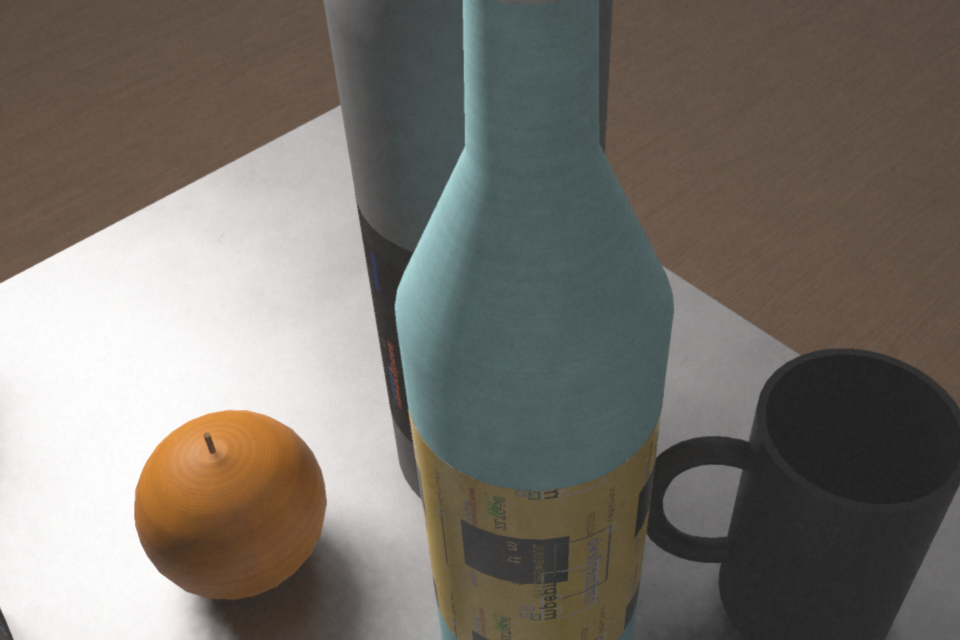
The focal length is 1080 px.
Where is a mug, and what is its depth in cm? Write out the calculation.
Location: (808, 532)
Opposite edges: (695, 438), (927, 550)
Span in the image = sqrt((927 - 695)^2 + (550 - 438)^2) = 258 px
True span ≈ 8.4 cm
Distance = focal length * true span / span in the image = 1080 * 8.4 / 258 = 35.2 cm
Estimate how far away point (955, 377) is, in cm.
140.8
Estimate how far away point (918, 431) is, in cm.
38.2
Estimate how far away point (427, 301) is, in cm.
27.4
